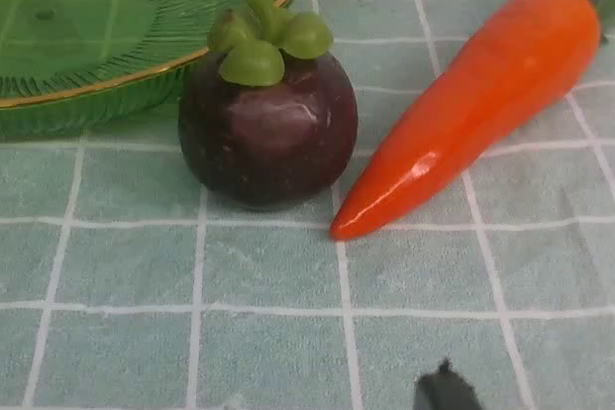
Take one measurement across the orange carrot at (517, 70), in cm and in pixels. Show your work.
True size ≈ 3.9 cm
Opposite edges: (477, 30), (551, 104)
Size in the image = √((551 − 477)² + (104 − 30)²) = 105 px
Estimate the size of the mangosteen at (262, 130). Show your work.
True size ≈ 6.8 cm
Opposite edges: (230, 201), (316, 14)
Size in the image = √((316 − 230)² + (201 − 14)²) = 206 px
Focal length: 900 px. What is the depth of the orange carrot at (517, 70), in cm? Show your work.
Depth = focal length × true size ÷ size in the image = 900 × 3.9 ÷ 105 = 33.4 cm
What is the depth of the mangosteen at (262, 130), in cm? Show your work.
Depth = focal length × true size ÷ size in the image = 900 × 6.8 ÷ 206 = 29.7 cm
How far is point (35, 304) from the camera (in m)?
0.292
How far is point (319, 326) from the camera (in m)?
0.280
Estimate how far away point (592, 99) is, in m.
0.360
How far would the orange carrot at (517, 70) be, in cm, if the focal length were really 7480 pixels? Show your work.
Depth = focal length × true size ÷ size in the image = 7480 × 3.9 ÷ 105 = 277.8 cm
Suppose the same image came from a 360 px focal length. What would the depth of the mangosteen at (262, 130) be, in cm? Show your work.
Depth = focal length × true size ÷ size in the image = 360 × 6.8 ÷ 206 = 11.9 cm
